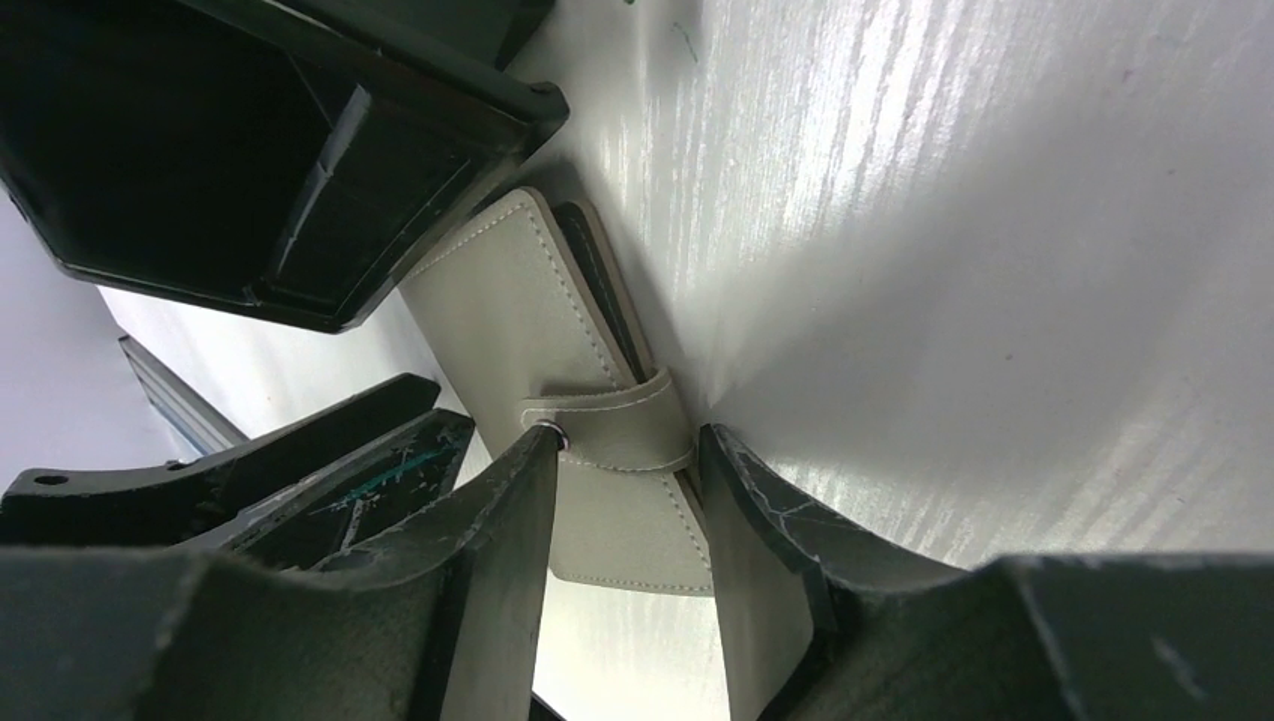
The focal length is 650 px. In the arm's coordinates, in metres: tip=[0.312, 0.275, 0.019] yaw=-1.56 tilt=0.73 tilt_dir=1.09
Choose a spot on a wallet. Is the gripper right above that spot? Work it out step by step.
Wallet: at (516, 296)
Where the gripper would land: (626, 435)
Error right in the picture ≈ -0.034 m
Error up in the picture ≈ 0.025 m
Picture right, in the arm's axes = (cos(yaw), sin(yaw)) = (cos(-1.56), sin(-1.56)) = (0.011, -1.000)
Picture up, in the arm's axes = (-sin(yaw), cos(yaw)) = (1.000, 0.011)
Move = error right * picture right + error up * picture up = -0.034 * (0.011, -1.000) + 0.025 * (1.000, 0.011) = (0.025, 0.034) m
Goal = tip + move = (0.312, 0.275) + (0.025, 0.034) = (0.337, 0.309) m
Length of the move = sqrt(0.025^2 + 0.034^2) = 0.042 m
Lined up (within 0.02 m)? 0.042 >= 0.02, so no
